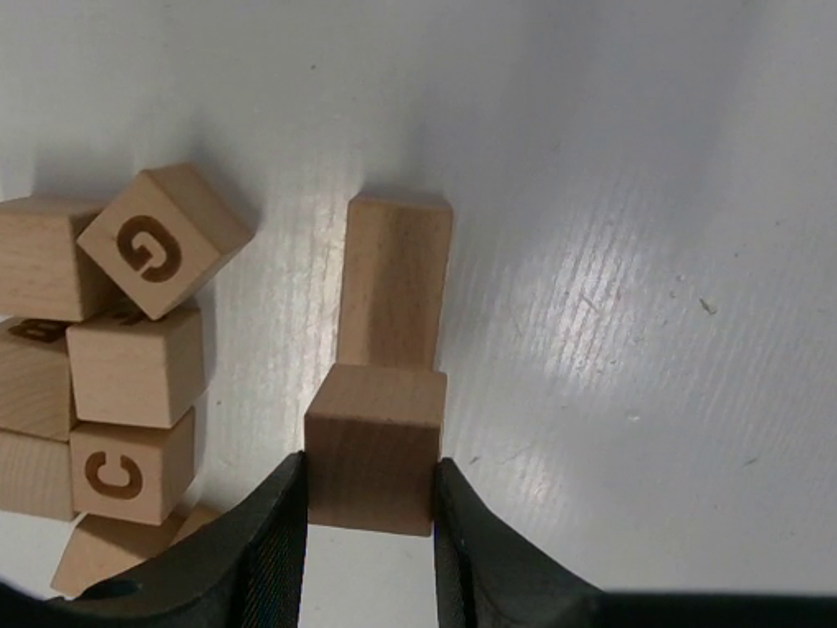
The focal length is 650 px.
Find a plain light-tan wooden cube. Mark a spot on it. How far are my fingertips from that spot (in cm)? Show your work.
Where the fingertips would meet: at (371, 467), depth ≈ 14.9 cm
Plain light-tan wooden cube: at (375, 438), depth ≈ 13.8 cm
Ahead = object depth − fingertip depth = 13.8 − 14.9 = -1.1 cm
Right of the fingertips ≈ 0.1 cm
Down from the fingertips ≈ -0.7 cm
Straight-line distance = √(ahead² + right² + down²) = √((-1.1)² + 0.1² + (-0.7)²) = 1.3 cm
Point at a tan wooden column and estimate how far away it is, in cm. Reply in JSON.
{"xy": [397, 280], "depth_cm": 18.6}
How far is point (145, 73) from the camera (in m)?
0.182
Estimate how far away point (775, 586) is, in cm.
23.3
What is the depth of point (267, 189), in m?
0.192
